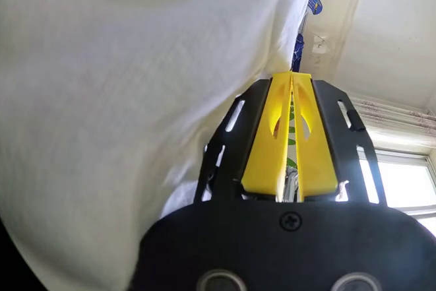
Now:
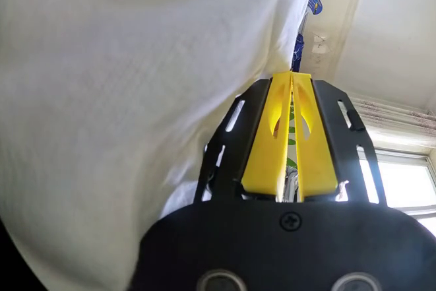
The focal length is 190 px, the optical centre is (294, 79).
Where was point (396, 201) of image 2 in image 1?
[396, 201]
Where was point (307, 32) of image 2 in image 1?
[307, 32]
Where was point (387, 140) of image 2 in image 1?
[387, 140]
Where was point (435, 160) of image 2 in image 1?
[435, 159]
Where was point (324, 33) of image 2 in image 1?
[324, 33]
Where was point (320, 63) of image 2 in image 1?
[320, 63]
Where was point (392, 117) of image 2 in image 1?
[391, 117]
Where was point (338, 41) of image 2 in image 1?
[338, 41]
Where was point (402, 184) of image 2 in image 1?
[402, 184]
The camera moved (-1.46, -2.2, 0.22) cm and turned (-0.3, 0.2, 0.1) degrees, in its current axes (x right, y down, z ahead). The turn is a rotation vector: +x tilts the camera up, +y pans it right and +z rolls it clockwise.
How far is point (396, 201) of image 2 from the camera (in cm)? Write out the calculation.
Same point in image 1: (396, 201)
Lens distortion: too large to triangulate
Depth by eye ≈ 191.1 cm
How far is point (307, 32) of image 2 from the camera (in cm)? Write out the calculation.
Same point in image 1: (307, 32)
Lens distortion: small
Without the rotation = (307, 32) rotated by (0.3, -0.2, -0.1) degrees = (306, 31)
Disparity in x = 306 − 307 = -1 px, too small to triangulate
Depth by eye ≈ 296.7 cm
